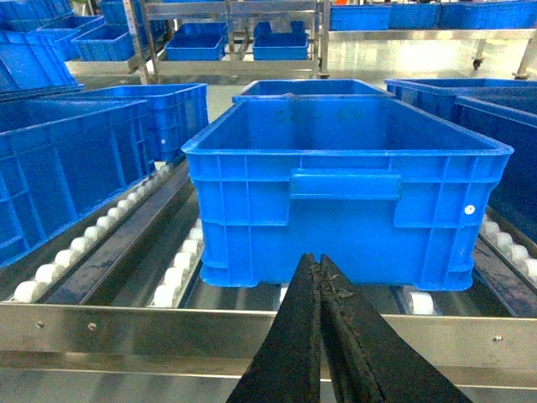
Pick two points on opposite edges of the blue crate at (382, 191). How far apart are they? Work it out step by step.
Physical size ≈ 29.2 cm
Opposite edges: (196, 188), (488, 194)
Size in pixels = √((488 - 196)² + (194 - 188)²) = 292 px
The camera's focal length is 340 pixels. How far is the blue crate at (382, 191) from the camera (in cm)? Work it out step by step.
Distance from the camera = focal length · physical size / size in pixels = 340 · 29.2 / 292 = 34.0 cm
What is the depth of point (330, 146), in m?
0.733
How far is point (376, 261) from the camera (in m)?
0.371
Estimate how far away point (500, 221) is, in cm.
57.3
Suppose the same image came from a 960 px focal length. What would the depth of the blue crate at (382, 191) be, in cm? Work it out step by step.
Distance from the camera = focal length · physical size / size in pixels = 960 · 29.2 / 292 = 96.0 cm
